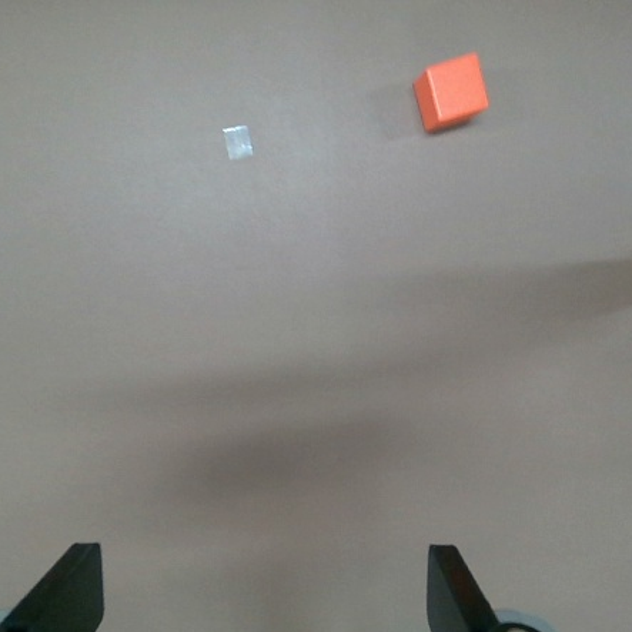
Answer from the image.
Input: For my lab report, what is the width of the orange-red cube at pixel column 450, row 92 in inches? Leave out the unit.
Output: 2.4
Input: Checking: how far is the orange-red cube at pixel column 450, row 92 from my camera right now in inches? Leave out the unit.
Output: 20.1
